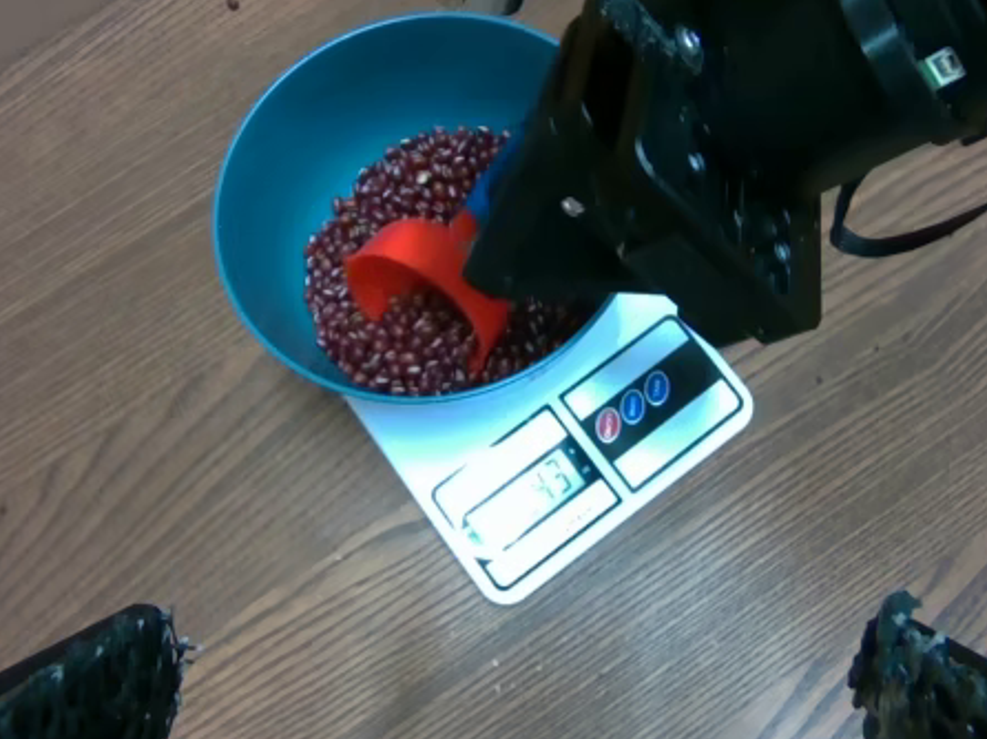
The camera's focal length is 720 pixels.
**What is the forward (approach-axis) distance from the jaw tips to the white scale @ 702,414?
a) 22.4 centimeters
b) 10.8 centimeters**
a

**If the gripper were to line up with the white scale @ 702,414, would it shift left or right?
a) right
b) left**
a

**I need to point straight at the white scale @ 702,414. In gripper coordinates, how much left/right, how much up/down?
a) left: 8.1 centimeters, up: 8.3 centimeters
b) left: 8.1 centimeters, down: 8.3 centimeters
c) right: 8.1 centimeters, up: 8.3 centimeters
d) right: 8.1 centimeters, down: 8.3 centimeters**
d

